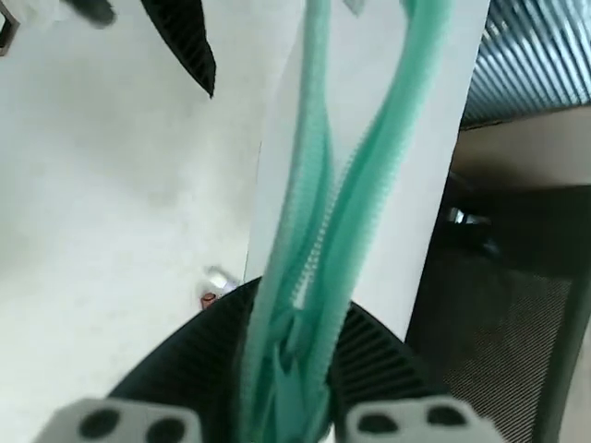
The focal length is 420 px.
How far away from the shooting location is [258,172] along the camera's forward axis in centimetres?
36.8

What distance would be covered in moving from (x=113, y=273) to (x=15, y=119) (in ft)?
0.38

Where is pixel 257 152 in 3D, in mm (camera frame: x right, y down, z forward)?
(-41, -61, 364)

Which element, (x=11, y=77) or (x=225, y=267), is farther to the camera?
(x=225, y=267)

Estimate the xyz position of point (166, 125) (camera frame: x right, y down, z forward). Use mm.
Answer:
(-101, -71, 307)

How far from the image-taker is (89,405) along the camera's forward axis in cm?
7.5

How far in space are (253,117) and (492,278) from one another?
501mm

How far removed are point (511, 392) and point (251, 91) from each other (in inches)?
21.14

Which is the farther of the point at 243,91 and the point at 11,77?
the point at 243,91

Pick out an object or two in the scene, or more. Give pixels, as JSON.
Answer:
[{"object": "blue slatted panel", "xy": [540, 65]}]

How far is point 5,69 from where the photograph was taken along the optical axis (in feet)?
0.78

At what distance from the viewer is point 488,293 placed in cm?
66.4

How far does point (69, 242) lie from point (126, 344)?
0.09m

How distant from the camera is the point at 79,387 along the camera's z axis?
0.947 ft

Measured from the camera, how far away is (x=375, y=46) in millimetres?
449

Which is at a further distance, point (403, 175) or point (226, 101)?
point (403, 175)

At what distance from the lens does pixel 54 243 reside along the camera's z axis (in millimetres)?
267

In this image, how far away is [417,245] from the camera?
1.815 ft
